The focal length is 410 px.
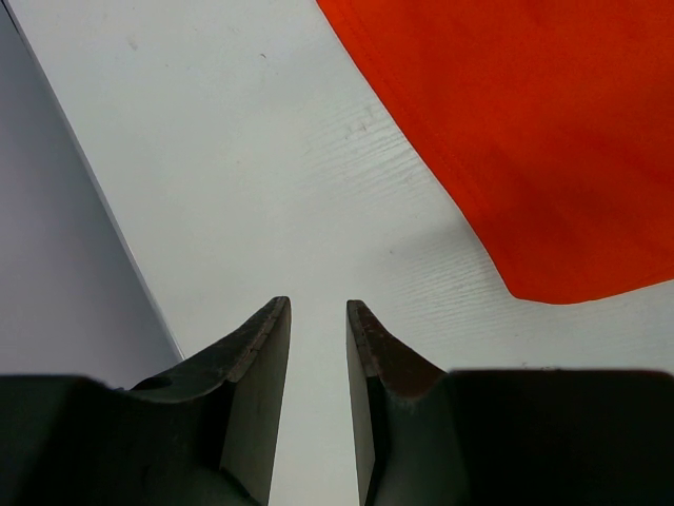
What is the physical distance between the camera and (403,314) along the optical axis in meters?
0.28

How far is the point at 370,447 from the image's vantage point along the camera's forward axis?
0.07 m

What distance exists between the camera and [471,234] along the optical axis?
0.815 feet

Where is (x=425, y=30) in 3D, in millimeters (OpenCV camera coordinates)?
(51, -126, 224)

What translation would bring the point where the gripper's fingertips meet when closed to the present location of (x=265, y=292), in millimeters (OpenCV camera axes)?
(-47, 9, 172)

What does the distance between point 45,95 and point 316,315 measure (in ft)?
1.11

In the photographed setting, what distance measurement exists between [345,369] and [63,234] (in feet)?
0.94

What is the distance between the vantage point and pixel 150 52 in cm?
30.0

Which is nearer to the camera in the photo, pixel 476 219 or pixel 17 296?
pixel 476 219

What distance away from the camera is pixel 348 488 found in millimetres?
346

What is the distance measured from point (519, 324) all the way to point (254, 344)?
0.20 metres

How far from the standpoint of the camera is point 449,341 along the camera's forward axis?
273 mm

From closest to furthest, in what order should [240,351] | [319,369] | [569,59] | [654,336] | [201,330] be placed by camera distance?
1. [240,351]
2. [569,59]
3. [654,336]
4. [319,369]
5. [201,330]

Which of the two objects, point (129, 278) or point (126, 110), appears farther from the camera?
point (129, 278)

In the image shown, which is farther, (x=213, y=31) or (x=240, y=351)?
(x=213, y=31)

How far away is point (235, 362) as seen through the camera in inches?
3.43

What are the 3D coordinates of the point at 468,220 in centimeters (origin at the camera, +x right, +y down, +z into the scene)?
(8.0, -2.3, 24.4)

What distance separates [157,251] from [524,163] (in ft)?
0.96

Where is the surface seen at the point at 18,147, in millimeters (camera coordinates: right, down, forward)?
(-282, -101, 365)

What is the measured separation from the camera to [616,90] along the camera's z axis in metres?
0.20

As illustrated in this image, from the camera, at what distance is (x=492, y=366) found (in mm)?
266

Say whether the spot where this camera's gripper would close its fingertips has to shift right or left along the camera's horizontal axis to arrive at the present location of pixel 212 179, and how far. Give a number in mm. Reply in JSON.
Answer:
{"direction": "left", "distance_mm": 86}

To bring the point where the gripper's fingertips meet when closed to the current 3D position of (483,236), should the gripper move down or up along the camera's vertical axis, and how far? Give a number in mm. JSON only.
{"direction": "up", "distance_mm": 30}

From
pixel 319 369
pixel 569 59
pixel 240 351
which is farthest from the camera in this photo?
pixel 319 369

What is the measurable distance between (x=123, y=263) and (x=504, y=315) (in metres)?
0.36

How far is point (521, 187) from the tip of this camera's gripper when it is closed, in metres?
0.14

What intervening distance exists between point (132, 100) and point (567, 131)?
0.30 m
